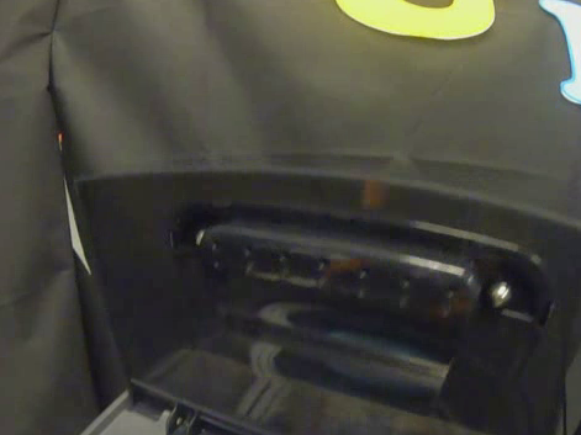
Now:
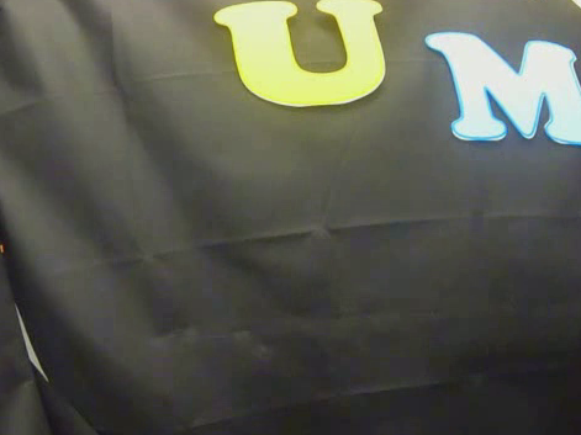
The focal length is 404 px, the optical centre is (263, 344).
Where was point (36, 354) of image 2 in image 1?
[80, 242]
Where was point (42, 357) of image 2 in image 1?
[86, 248]
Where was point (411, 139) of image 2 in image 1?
[515, 88]
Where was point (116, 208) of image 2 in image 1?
[186, 108]
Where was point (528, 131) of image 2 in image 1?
out of view
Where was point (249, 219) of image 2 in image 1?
[328, 136]
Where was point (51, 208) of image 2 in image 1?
[117, 104]
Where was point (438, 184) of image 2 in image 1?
[538, 138]
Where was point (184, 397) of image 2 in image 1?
hidden
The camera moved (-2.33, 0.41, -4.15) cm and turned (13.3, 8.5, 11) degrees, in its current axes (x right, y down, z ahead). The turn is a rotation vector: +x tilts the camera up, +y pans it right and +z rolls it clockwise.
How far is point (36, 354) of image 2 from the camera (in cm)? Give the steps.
In image 1: (80, 242)
Lens distortion: too large to triangulate
Depth ≈ 71.4 cm
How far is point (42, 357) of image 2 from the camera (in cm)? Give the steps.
In image 1: (86, 248)
Lens distortion: too large to triangulate
Depth ≈ 71.9 cm
